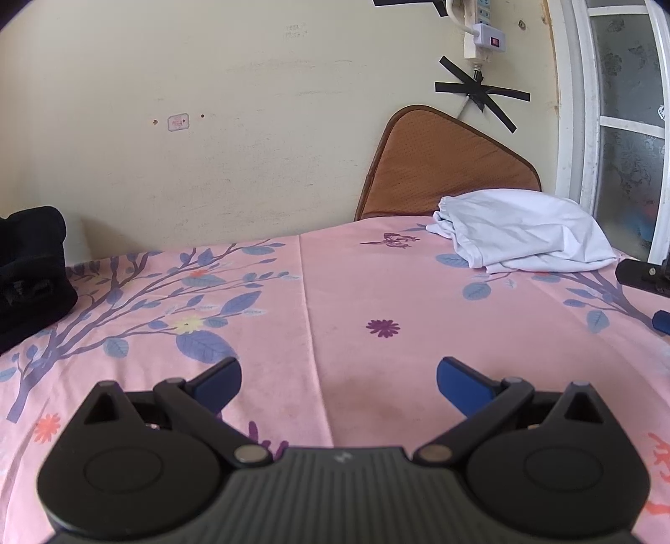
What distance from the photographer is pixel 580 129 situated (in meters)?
0.49

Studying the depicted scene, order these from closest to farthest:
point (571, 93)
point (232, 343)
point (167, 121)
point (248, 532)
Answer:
point (248, 532)
point (232, 343)
point (167, 121)
point (571, 93)

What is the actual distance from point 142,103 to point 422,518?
56.6 centimetres

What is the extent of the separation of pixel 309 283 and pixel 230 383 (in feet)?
0.74

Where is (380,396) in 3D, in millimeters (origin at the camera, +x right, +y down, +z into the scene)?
(25, 70, 193)

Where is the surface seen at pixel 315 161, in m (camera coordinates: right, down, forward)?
(-0.042, -0.203, 0.475)

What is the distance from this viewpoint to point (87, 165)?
37.0 cm

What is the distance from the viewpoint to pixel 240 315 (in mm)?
289

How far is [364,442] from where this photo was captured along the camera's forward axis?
161mm

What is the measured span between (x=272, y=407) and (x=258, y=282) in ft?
0.65

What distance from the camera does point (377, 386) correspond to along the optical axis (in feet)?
0.66

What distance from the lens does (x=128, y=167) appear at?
0.40 meters

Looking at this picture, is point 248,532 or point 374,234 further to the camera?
point 374,234

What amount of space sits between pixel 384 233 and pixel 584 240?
29.5 centimetres

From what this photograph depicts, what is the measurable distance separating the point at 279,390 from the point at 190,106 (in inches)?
17.39

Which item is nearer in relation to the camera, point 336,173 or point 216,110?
point 216,110

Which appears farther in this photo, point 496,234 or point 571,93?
point 571,93

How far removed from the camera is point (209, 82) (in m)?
0.38

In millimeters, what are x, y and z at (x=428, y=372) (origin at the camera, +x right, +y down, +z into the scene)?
(61, 60, 210)

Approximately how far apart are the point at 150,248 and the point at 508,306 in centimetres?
53.5

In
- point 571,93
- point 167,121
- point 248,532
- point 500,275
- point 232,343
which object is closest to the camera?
point 248,532

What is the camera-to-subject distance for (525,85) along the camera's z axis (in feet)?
1.57

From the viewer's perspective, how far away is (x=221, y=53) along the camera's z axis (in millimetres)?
358
